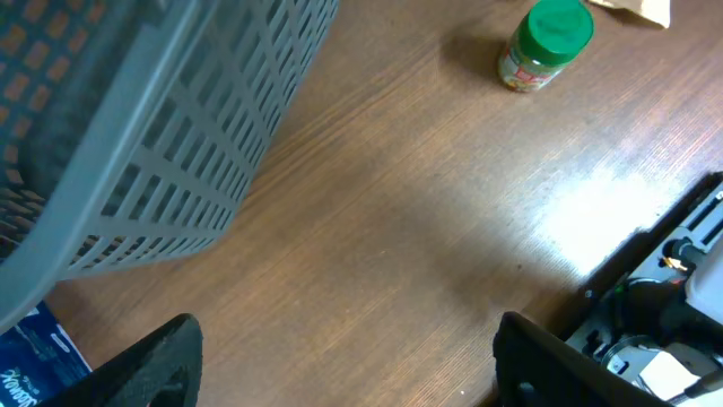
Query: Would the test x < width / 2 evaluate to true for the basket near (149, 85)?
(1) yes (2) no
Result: 1
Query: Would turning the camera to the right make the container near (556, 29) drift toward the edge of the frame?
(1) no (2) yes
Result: 1
